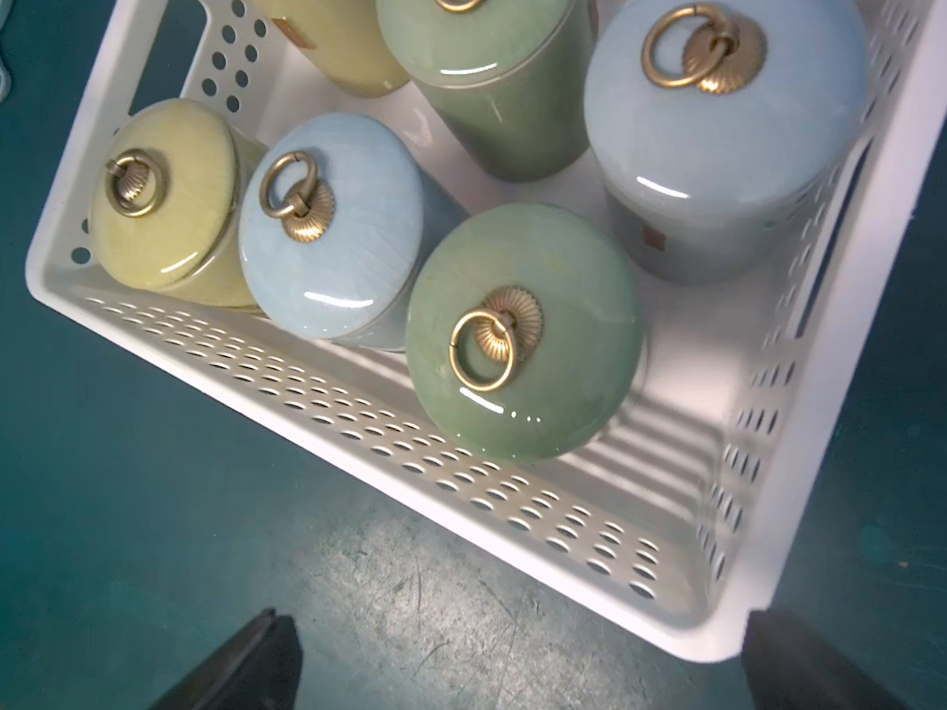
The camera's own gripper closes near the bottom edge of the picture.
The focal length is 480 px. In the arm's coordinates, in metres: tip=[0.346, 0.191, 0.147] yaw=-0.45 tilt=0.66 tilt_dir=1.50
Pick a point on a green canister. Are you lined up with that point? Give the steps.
Green canister: at (490, 31)
Where the gripper would land if it went straight down: (577, 585)
Offset right in the image ~ -0.027 m
Offset up in the image ~ 0.170 m
Image right, in the arm's axes = (cos(yaw), sin(yaw)) = (cos(-0.45), sin(-0.45)) = (0.900, -0.435)
Image up, in the arm's axes = (-sin(yaw), cos(yaw)) = (0.435, 0.900)
Move = offset right * image right + offset up * image up = -0.027 * (0.900, -0.435) + 0.170 * (0.435, 0.900) = (0.050, 0.165) m
Target = tip + move = (0.346, 0.191) + (0.050, 0.165) = (0.396, 0.356) m
Length of the move = sqrt(0.050**2 + 0.165**2) = 0.172 m
Lined up (within 0.02 m)? 0.172 >= 0.02, so no
